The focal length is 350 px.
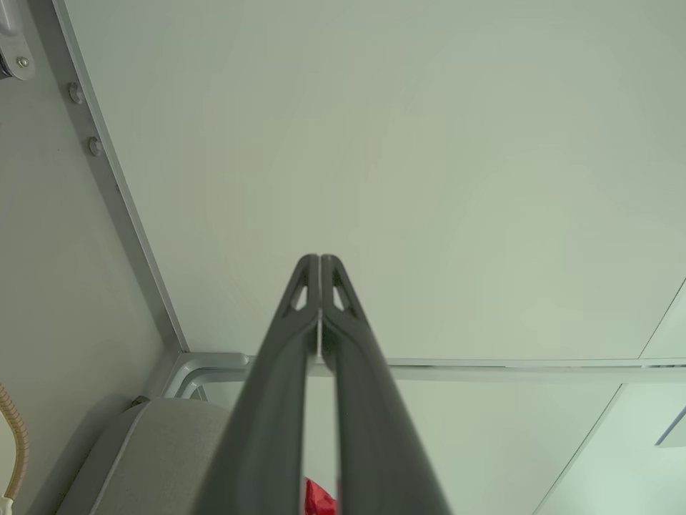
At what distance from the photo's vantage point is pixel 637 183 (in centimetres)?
60.5

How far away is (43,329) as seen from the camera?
1.755 ft

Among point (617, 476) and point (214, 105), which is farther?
point (617, 476)

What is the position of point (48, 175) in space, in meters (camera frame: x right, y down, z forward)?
(-0.501, -0.139, 0.536)

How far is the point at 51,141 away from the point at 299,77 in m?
0.444

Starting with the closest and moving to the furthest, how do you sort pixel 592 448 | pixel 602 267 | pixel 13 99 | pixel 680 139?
1. pixel 13 99
2. pixel 680 139
3. pixel 602 267
4. pixel 592 448

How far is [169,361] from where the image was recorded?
958 millimetres

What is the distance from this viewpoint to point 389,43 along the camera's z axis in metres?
0.501

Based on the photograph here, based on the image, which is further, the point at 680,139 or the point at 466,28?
the point at 680,139

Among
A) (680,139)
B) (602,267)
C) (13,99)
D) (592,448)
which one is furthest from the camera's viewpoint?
(592,448)

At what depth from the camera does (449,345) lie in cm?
86.7

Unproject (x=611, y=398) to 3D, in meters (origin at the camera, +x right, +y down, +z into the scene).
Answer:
(0.673, 0.353, 0.926)

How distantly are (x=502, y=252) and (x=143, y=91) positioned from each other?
2.329 feet

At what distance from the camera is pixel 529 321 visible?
2.629 ft

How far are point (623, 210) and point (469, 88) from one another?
358 millimetres

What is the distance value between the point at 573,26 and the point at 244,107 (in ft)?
1.605

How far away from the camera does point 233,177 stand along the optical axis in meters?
0.632

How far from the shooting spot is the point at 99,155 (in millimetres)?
656

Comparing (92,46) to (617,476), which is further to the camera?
(617,476)

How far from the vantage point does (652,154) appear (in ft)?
1.887

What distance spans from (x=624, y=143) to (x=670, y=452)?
3.425 feet

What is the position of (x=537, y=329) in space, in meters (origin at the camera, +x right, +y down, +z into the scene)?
(0.431, 0.158, 0.815)

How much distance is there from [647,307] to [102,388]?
3.745ft
